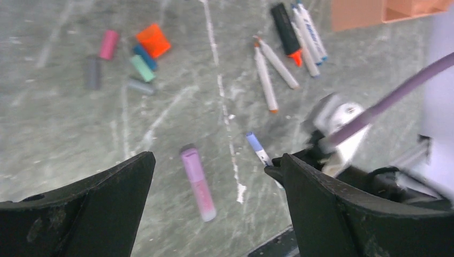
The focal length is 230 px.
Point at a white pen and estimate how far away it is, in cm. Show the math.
Position in the image: (264, 75)
Endpoints: (254, 43), (274, 112)
Apparent span = √((274 − 254)² + (112 − 43)²) = 72 px
Real span ≈ 11.1 cm
Distance = focal length × real span ÷ apparent span = 230 × 11.1 ÷ 72 = 35.5 cm
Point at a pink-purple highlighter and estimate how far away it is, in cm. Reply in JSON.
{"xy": [189, 155], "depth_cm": 30.7}
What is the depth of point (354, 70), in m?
0.46
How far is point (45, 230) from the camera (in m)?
0.06
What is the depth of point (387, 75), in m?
0.52
